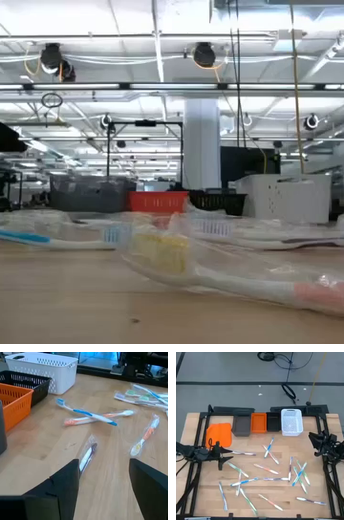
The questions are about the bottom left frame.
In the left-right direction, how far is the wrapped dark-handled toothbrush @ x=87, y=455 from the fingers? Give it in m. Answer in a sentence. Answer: The lateral move that lines the hand up with the wrapped dark-handled toothbrush @ x=87, y=455 is 0.014 m to the left.
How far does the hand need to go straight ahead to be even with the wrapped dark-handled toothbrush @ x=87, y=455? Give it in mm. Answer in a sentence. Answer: Counting only the direction the gripper points, the wrapped dark-handled toothbrush @ x=87, y=455 is ahead of the jaw tips by 142 mm.
